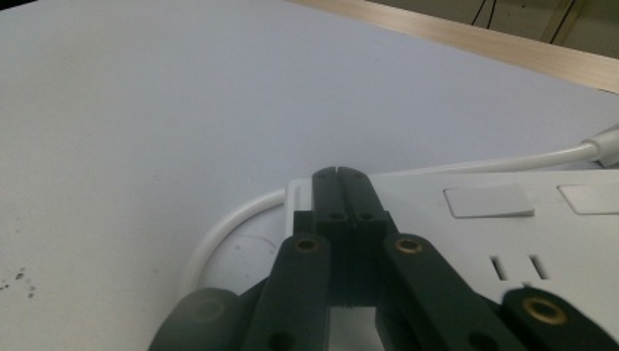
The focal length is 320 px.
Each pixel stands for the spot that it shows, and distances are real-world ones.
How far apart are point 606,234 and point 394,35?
0.212m

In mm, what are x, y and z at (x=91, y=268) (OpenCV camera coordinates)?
(-93, 40, 134)

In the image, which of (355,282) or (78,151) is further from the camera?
(78,151)

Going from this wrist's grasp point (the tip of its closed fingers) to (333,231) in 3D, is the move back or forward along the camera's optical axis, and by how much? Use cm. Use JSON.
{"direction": "back", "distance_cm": 3.2}

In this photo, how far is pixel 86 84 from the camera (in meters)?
0.238

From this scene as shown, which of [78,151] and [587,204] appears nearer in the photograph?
[587,204]

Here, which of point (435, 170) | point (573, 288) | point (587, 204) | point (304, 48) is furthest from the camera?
point (304, 48)

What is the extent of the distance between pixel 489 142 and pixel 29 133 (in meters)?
0.278

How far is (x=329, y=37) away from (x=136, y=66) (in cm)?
15.9

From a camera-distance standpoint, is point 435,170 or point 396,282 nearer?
point 396,282

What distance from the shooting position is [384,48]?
0.825 ft

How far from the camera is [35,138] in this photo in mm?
196

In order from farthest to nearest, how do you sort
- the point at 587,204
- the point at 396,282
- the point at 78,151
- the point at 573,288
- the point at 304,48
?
the point at 304,48
the point at 78,151
the point at 587,204
the point at 573,288
the point at 396,282

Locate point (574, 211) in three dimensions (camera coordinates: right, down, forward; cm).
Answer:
(9.7, 1.3, 11.4)

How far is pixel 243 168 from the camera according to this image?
170 millimetres

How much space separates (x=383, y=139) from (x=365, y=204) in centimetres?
10.1

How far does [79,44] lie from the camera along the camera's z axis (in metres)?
0.285

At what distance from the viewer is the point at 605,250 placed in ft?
0.339

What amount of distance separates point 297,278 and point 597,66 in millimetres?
326

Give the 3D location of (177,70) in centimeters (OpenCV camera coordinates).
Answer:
(-10.1, -8.0, 24.3)

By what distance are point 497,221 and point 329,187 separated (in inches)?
2.49

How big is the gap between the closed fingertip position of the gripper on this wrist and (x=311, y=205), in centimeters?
2.0

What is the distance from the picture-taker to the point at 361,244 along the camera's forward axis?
80mm

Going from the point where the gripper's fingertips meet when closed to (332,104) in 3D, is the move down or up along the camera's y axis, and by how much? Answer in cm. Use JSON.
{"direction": "up", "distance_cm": 5.2}

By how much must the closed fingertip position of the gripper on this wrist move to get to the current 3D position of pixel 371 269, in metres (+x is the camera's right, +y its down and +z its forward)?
(0.007, 0.017, -0.033)

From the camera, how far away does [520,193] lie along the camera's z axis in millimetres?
119

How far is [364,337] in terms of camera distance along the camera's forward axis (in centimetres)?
8.5
